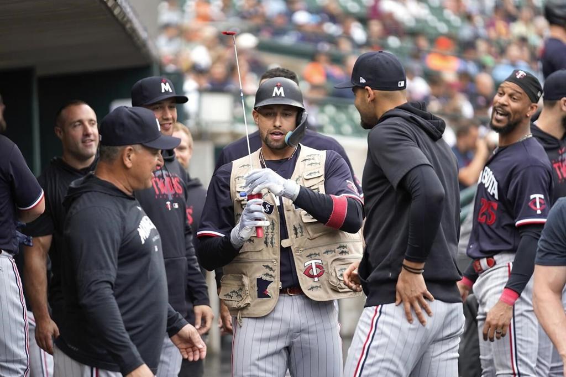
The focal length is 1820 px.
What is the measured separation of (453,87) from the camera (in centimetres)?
3612

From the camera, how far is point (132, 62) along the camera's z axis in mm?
15609

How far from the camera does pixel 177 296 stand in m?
10.2

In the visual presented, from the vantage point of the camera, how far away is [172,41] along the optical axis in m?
34.7

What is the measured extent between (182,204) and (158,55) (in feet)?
21.4

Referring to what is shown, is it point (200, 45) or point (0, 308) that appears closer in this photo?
point (0, 308)

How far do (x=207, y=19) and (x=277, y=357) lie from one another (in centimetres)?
2957

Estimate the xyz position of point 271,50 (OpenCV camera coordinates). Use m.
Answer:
(-0.23, -2.83, 37.22)

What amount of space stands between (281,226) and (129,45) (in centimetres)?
493

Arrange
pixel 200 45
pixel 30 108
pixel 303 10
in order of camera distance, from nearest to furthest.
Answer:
pixel 30 108
pixel 200 45
pixel 303 10

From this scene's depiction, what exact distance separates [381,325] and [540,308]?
28.0 inches

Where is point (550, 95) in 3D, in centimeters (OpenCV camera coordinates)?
(163, -57, 1107)

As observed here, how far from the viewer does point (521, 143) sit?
33.9 ft

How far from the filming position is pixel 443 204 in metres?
7.78

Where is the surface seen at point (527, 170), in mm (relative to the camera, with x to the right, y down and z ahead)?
(1342, -99, 9961)

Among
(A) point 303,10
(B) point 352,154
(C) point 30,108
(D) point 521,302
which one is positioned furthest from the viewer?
(A) point 303,10

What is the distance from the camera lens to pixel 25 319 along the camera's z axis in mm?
9234

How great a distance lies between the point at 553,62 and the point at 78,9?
509 centimetres

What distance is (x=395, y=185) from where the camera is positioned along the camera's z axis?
309 inches

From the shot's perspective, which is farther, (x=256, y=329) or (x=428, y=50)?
(x=428, y=50)

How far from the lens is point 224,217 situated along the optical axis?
9.41 metres

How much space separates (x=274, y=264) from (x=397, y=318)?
4.04 ft
